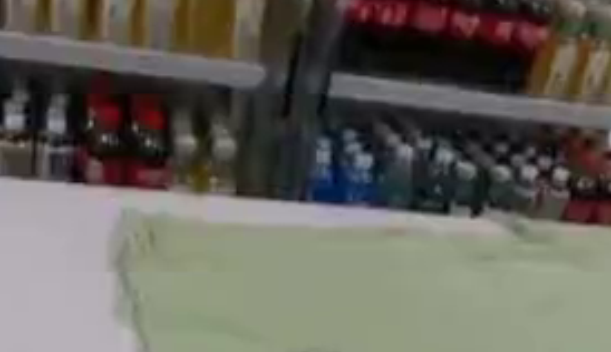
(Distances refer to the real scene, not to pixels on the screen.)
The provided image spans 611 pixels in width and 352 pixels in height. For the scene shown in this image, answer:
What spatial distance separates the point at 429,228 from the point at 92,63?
0.75 m

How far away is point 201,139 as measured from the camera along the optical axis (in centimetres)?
136.5

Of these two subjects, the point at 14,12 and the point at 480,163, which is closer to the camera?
the point at 14,12

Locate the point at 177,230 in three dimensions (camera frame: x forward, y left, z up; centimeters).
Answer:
(50.0, 8.8, -3.7)

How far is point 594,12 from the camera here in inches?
56.15

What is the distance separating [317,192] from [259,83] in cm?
23.9

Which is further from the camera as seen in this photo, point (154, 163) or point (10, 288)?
point (154, 163)

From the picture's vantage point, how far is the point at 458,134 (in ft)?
5.36

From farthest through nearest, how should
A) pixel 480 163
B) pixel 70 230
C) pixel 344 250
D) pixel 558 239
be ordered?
pixel 480 163 → pixel 558 239 → pixel 344 250 → pixel 70 230

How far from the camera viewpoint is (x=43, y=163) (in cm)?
121.6

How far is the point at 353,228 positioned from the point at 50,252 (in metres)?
0.23

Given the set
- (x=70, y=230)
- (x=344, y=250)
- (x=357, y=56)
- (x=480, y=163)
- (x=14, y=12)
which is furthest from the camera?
(x=480, y=163)

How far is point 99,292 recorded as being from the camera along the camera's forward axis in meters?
0.41

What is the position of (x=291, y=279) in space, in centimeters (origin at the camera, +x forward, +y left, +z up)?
(47.3, 1.0, -6.7)

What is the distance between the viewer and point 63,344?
364 mm

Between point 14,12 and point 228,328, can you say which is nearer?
point 228,328

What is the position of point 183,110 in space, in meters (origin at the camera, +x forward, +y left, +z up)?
(1.406, 0.233, 0.125)

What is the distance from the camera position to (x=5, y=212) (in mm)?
473

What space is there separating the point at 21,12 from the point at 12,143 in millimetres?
212

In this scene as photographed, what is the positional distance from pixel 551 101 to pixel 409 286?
3.422 feet

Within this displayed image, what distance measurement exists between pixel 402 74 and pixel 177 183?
1.485 ft

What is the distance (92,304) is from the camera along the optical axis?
402 mm

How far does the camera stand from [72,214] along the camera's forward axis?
1.605ft
